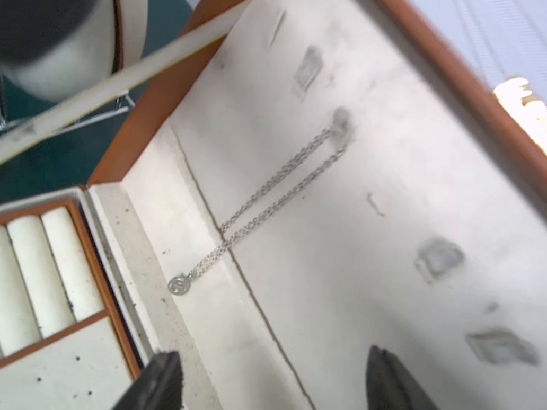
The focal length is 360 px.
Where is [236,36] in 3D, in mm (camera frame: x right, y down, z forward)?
(-16, -70, 152)

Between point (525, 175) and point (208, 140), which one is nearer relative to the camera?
point (525, 175)

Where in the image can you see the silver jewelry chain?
(261, 218)

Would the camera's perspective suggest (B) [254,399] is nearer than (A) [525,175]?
No

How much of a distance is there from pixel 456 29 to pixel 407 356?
244 mm

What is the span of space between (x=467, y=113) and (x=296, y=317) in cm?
11.2

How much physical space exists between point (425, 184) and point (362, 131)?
0.028m

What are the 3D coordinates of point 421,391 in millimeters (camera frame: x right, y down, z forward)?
(31, 37, 80)

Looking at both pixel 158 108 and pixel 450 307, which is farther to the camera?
pixel 158 108

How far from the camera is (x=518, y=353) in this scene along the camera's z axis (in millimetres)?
123

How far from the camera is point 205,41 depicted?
15.0 centimetres

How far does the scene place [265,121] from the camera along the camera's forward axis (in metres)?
0.157

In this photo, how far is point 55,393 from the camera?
0.159 m

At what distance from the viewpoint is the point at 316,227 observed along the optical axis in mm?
156

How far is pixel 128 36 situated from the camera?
0.565ft

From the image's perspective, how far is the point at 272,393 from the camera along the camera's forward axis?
0.188 metres

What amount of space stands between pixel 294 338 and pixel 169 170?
0.103 metres

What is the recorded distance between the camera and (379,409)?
0.295 ft
